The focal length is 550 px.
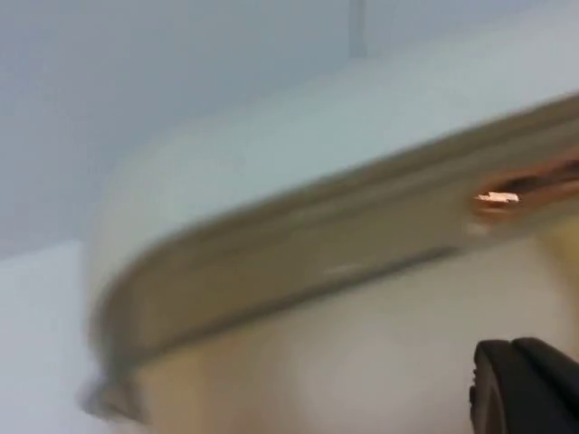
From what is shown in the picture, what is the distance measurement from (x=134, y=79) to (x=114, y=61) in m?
0.02

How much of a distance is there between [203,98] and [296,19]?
3.56 inches

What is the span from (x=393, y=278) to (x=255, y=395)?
13.9 centimetres

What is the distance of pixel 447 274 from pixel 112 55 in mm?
290

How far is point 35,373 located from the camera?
41.1cm

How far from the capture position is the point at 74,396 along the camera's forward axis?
398 millimetres

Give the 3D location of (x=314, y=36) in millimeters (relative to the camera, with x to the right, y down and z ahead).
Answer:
(15, -138, 403)

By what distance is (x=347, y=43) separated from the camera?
0.42 m

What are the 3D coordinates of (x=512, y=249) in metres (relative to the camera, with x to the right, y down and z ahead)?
(0.173, 0.017, 0.441)

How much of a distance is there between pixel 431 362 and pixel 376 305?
0.188 feet

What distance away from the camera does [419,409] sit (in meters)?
0.38

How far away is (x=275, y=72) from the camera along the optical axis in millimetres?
419

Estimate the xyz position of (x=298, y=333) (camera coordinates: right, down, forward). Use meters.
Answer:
(0.004, 0.080, 0.416)

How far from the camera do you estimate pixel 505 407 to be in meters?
0.09

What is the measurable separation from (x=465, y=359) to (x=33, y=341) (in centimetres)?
32.2

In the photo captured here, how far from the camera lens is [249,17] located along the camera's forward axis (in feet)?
1.22

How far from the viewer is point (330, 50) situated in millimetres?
418

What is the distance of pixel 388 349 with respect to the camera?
0.40 metres
